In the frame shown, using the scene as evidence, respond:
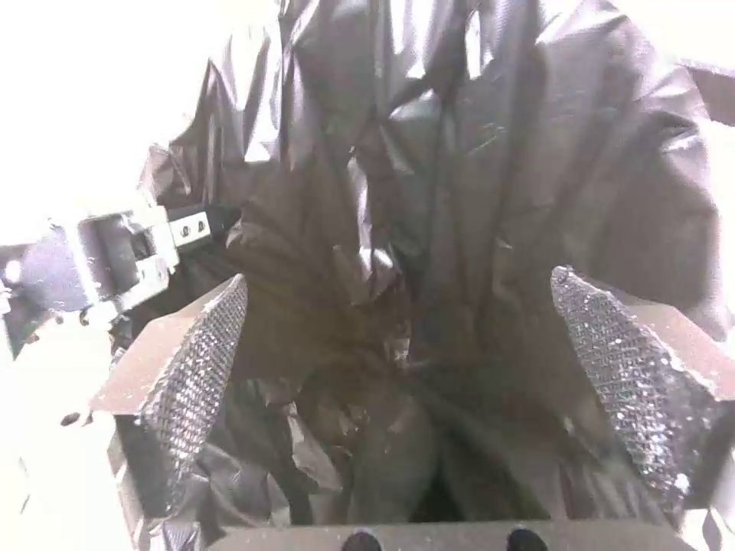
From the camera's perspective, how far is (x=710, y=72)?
1.273 feet
